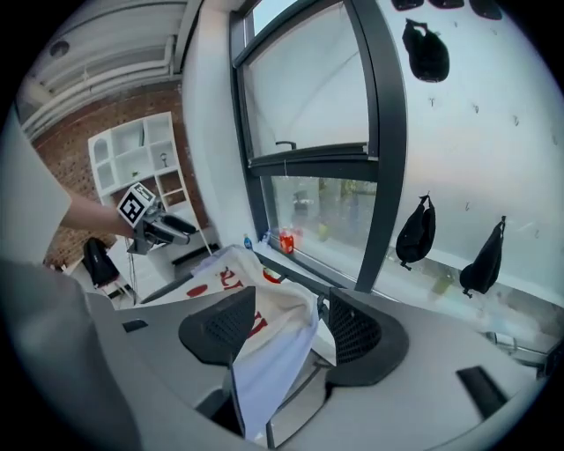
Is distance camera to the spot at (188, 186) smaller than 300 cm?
yes
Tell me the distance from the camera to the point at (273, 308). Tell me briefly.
About 21.4 cm from the camera.
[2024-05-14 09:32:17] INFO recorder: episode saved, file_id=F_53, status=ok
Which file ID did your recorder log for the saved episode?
F_53
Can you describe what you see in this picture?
My gripper's two dark jaws are in front of some white fabric with red lettering, with a tall dark-framed window behind it, black bags hanging on a white wall to the right, and a second gripper and white shelves to the left.
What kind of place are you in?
I'm indoors, in a room with a large window, a white wall and a brick wall.
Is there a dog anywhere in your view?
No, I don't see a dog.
